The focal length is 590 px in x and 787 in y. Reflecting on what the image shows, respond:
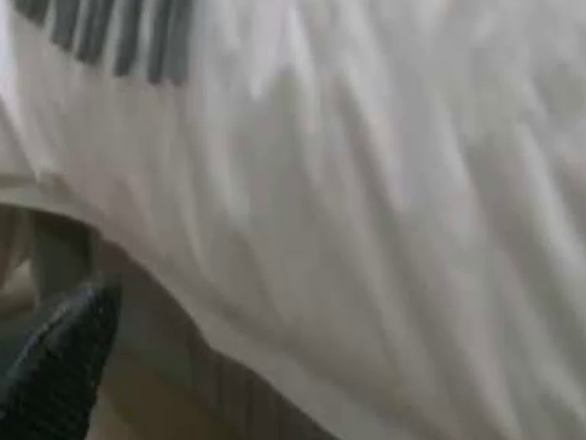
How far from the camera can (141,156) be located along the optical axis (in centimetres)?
58.6

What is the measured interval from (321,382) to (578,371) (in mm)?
212

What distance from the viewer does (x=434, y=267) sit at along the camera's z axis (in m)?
0.350

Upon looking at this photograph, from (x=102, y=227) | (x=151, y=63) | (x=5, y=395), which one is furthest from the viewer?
(x=102, y=227)

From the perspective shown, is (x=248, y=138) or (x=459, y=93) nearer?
(x=459, y=93)

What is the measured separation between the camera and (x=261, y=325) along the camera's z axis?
0.488 m

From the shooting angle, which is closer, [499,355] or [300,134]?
[499,355]

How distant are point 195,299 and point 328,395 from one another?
0.167 meters

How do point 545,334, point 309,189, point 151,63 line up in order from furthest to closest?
point 151,63
point 309,189
point 545,334

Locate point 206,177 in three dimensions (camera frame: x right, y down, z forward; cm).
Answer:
(-7.0, -2.6, 49.2)

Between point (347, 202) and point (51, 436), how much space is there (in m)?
0.307

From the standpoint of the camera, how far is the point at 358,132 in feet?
1.242

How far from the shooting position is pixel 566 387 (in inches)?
11.86

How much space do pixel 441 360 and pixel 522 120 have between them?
0.121 metres

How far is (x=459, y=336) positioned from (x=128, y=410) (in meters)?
0.592

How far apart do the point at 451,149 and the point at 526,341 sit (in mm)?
91

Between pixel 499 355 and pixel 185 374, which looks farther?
pixel 185 374

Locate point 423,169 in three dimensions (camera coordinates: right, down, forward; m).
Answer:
(0.078, -0.022, 0.348)

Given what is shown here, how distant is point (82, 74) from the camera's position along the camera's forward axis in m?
0.664

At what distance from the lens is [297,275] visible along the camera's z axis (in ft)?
1.427

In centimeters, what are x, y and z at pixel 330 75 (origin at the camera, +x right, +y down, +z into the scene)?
(2.6, -7.1, 39.4)

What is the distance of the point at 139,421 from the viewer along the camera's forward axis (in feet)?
2.633

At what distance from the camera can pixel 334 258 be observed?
40.6 cm
